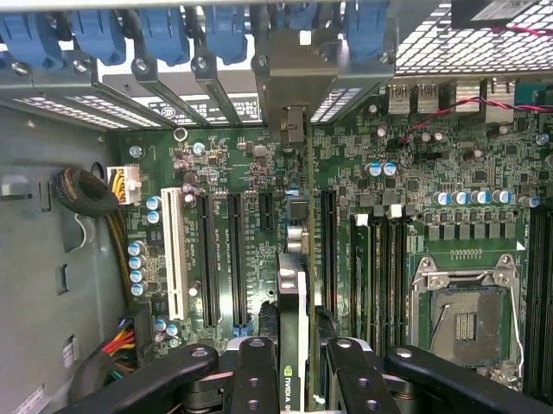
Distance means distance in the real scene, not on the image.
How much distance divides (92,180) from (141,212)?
0.044m

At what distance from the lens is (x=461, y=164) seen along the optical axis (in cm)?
22.6

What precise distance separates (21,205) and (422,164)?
22.5 centimetres

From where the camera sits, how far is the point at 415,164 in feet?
0.740

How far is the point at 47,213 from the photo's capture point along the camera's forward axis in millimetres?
162

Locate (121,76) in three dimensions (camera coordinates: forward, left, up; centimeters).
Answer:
(11.9, 5.4, 4.8)

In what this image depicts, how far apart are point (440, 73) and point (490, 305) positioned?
6.35 inches

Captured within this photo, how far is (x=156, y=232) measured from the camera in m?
0.224

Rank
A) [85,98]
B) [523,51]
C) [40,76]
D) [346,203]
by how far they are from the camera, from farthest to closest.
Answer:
[346,203], [523,51], [85,98], [40,76]

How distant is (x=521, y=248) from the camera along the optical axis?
0.232 meters

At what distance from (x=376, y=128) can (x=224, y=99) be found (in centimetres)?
11.5

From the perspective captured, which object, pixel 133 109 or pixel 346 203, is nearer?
pixel 133 109

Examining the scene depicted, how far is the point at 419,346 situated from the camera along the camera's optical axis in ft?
0.777

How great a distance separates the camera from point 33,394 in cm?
14.9

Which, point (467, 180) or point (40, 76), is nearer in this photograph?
point (40, 76)

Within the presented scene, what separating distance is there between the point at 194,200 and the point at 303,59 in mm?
134

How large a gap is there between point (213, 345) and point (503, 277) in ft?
0.671

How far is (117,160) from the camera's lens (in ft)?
0.754

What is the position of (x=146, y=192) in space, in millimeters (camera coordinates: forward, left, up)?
(225, 86, 12)

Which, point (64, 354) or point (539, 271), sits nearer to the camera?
point (64, 354)

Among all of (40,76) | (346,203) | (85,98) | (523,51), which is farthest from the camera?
(346,203)

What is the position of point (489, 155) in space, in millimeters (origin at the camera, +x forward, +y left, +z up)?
(226, -143, 37)

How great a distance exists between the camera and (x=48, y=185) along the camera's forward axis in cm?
16.3
